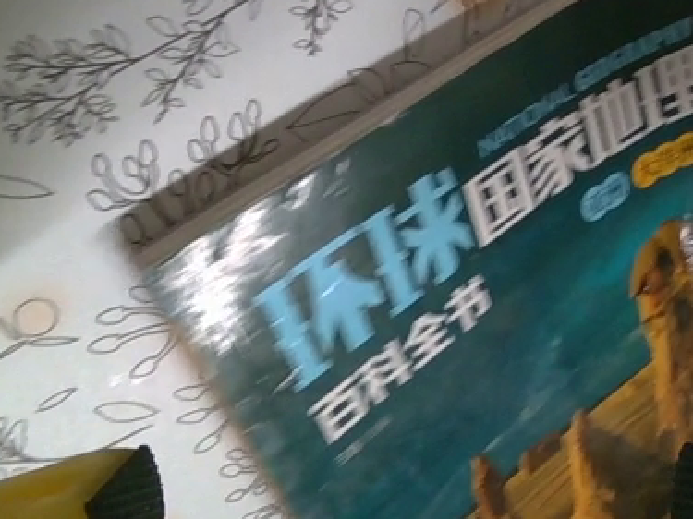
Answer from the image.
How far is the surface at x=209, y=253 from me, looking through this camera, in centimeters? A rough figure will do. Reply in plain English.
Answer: From where the picture was taken, the surface at x=209, y=253 is about 13 centimeters away.
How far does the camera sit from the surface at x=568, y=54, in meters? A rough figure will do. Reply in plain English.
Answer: Seen from the camera, the surface at x=568, y=54 lies at a depth of 0.16 meters.
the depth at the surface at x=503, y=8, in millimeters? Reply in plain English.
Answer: The surface at x=503, y=8 appears at a camera distance of 165 millimeters.
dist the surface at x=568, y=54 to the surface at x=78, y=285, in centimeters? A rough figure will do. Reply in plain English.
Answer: A string stretched from the surface at x=568, y=54 to the surface at x=78, y=285 would measure 12 centimeters.
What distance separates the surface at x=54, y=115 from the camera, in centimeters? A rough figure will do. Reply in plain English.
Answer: The surface at x=54, y=115 appears at a camera distance of 12 centimeters.
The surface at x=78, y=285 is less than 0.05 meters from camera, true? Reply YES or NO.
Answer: NO.
